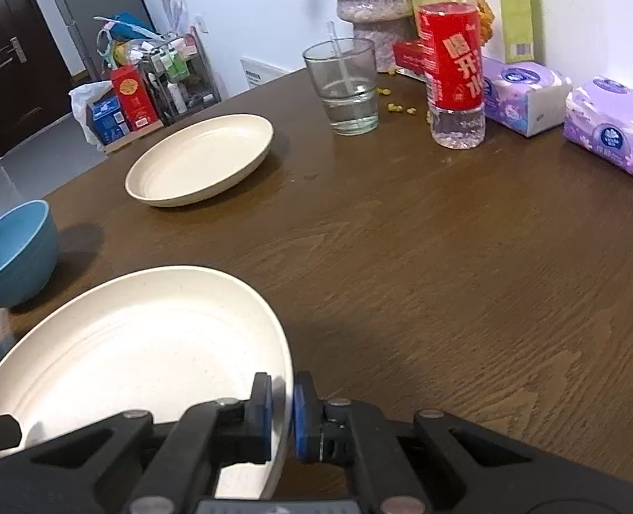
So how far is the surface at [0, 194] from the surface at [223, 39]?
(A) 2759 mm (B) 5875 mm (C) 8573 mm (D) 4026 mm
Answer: (A) 2759 mm
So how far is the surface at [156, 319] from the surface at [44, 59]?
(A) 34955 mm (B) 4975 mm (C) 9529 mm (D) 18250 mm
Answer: (B) 4975 mm
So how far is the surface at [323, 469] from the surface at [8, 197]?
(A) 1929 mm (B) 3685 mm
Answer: (B) 3685 mm
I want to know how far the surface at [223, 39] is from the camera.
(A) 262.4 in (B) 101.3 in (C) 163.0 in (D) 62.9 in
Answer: (D) 62.9 in
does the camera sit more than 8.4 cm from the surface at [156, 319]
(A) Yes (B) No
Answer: (A) Yes
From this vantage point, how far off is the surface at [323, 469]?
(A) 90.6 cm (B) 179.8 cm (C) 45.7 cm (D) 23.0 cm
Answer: (D) 23.0 cm
